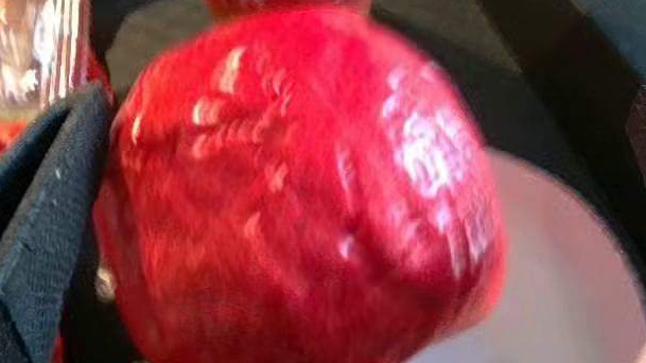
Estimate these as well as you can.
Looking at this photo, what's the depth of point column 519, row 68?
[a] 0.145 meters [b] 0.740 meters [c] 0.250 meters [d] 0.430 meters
[c] 0.250 meters
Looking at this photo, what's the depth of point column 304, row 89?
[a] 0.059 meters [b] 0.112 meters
[b] 0.112 meters
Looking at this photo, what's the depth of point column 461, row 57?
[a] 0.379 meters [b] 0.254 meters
[b] 0.254 meters
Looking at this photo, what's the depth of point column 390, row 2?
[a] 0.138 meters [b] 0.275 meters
[b] 0.275 meters
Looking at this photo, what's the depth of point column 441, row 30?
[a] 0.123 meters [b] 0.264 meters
[b] 0.264 meters
